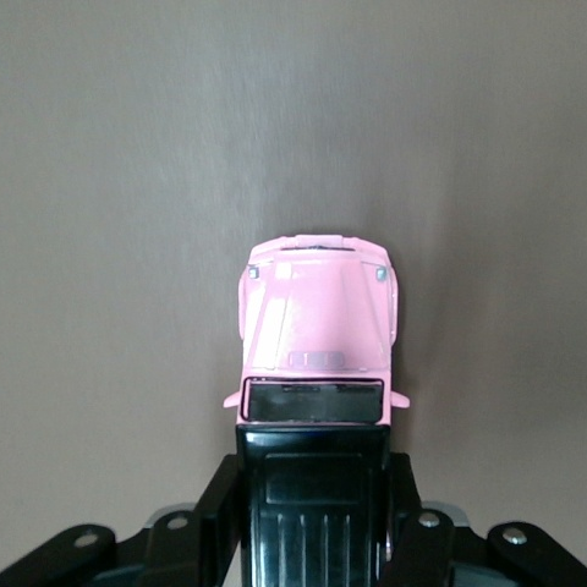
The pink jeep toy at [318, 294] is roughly five centimetres across.
